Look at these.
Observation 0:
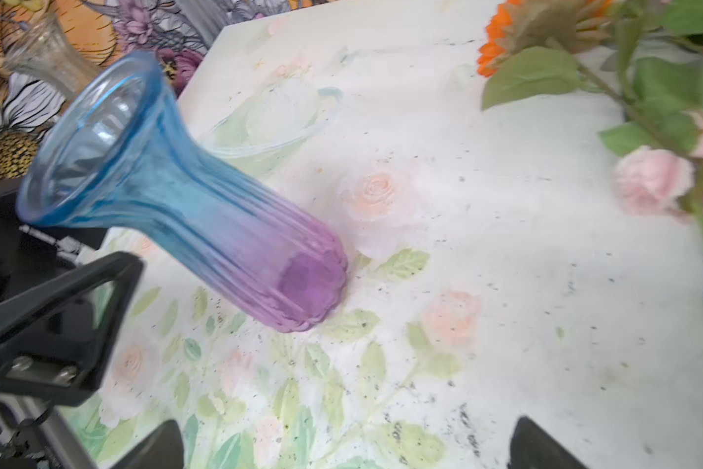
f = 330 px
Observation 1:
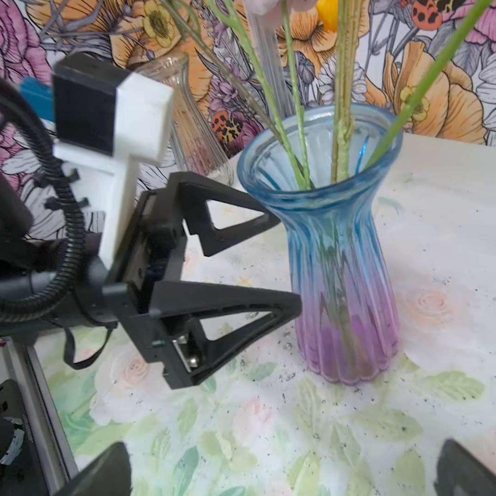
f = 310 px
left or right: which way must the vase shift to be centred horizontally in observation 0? right
